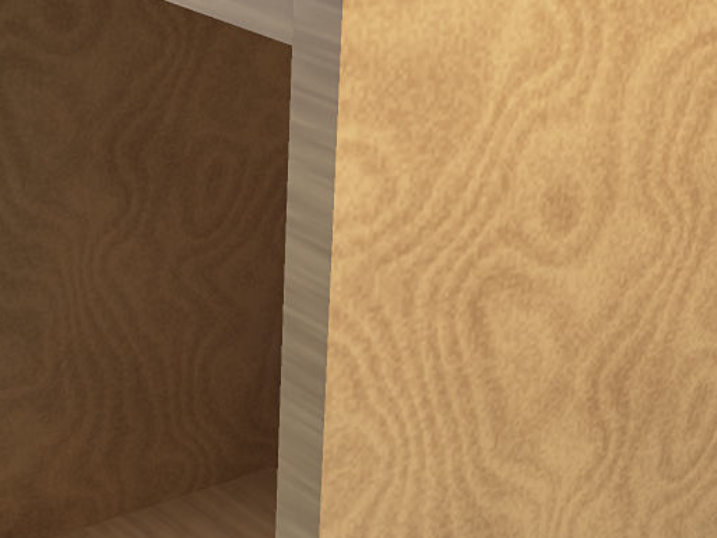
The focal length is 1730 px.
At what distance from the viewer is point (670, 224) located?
45.2 centimetres

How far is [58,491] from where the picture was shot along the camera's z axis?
65.6cm

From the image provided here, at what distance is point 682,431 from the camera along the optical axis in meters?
0.485

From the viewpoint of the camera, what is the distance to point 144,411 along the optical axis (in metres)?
0.671

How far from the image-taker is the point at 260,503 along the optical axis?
693 millimetres

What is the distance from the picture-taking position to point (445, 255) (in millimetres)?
402

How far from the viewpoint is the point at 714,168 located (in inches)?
18.01

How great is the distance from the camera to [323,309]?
385mm
